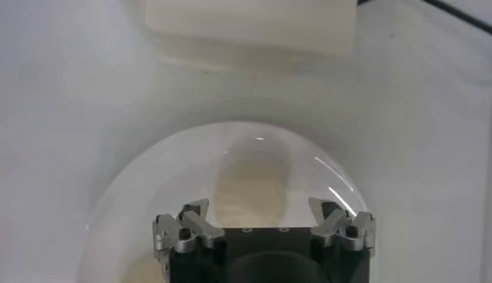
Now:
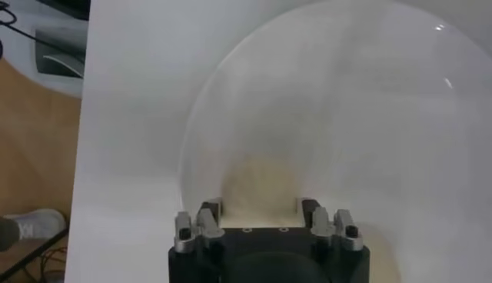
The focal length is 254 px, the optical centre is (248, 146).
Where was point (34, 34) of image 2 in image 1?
out of view
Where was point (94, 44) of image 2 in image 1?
out of view
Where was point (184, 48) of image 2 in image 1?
[82, 159]
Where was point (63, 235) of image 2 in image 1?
out of view
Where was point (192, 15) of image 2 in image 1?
[88, 129]
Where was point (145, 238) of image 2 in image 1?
out of view
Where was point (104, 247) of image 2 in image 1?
out of view
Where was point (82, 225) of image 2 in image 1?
out of view
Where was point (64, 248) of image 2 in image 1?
out of view
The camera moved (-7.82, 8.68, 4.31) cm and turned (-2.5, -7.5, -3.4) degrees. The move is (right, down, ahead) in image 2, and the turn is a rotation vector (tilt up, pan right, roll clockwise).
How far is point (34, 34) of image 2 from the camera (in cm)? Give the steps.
In image 1: out of view, so can't triangulate
Depth by eye ≈ 71.6 cm
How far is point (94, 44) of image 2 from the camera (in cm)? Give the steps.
In image 1: out of view, so can't triangulate
Depth by eye ≈ 24.6 cm
